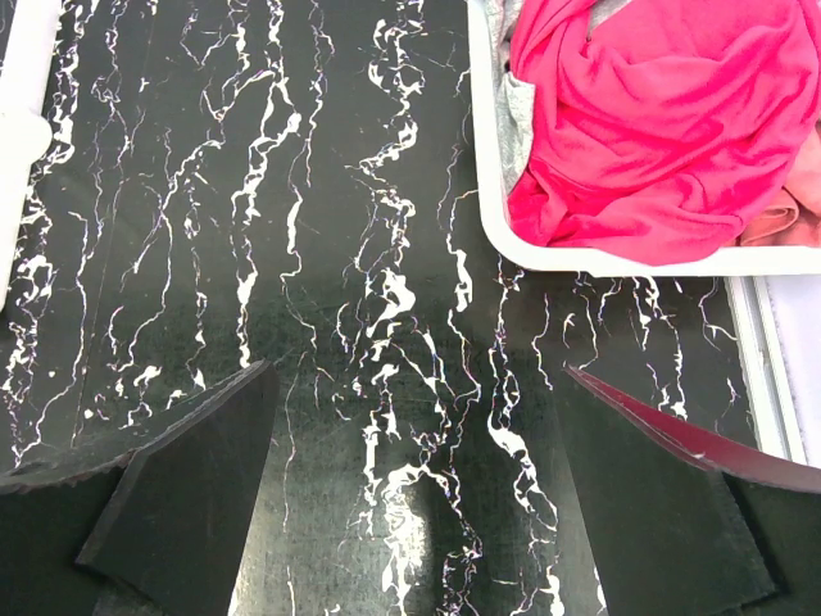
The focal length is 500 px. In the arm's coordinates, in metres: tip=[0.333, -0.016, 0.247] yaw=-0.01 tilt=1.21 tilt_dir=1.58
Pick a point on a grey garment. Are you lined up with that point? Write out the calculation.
Grey garment: pixel (515, 95)
Where the gripper would land if lowered straight down: (431, 444)
Offset right in the image: about 0.061 m
Offset up in the image: about 0.208 m
Image right, in the arm's axes = (cos(yaw), sin(yaw)) = (cos(-0.01), sin(-0.01)) = (1.000, -0.010)
Image up, in the arm's axes = (-sin(yaw), cos(yaw)) = (0.010, 1.000)
Move = offset right * image right + offset up * image up = 0.061 * (1.000, -0.010) + 0.208 * (0.010, 1.000) = (0.063, 0.207) m
Target = tip + move = (0.333, -0.016) + (0.063, 0.207) = (0.396, 0.191) m
Length of the move = sqrt(0.063^2 + 0.207^2) = 0.216 m
Lined up (within 0.02 m)? 0.216 >= 0.02, so no
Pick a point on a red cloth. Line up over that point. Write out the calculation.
Red cloth: pixel (674, 118)
Where the gripper would land if lowered straight down: (431, 444)
Offset right in the image: about 0.147 m
Offset up in the image: about 0.169 m
Image right, in the arm's axes = (cos(yaw), sin(yaw)) = (cos(-0.01), sin(-0.01)) = (1.000, -0.010)
Image up, in the arm's axes = (-sin(yaw), cos(yaw)) = (0.010, 1.000)
Move = offset right * image right + offset up * image up = 0.147 * (1.000, -0.010) + 0.169 * (0.010, 1.000) = (0.149, 0.168) m
Target = tip + move = (0.333, -0.016) + (0.149, 0.168) = (0.482, 0.152) m
Length of the move = sqrt(0.149^2 + 0.168^2) = 0.225 m
Lined up before the move (within 0.02 m)? 0.225 >= 0.02, so no
